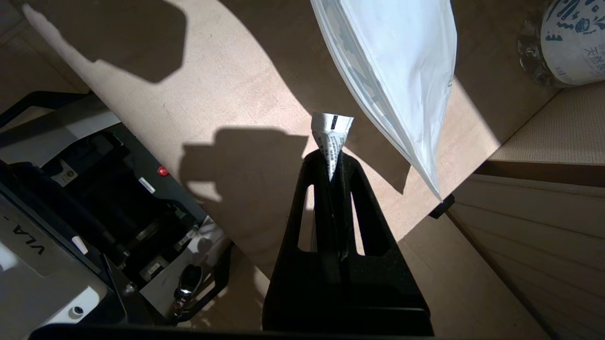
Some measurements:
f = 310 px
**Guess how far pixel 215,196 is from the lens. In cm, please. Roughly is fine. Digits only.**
21

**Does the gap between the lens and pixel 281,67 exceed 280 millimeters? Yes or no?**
no

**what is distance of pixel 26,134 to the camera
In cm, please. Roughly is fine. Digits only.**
63

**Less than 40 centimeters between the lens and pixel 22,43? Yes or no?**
no

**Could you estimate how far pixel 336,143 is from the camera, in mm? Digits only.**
112

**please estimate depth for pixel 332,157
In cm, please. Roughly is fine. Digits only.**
11

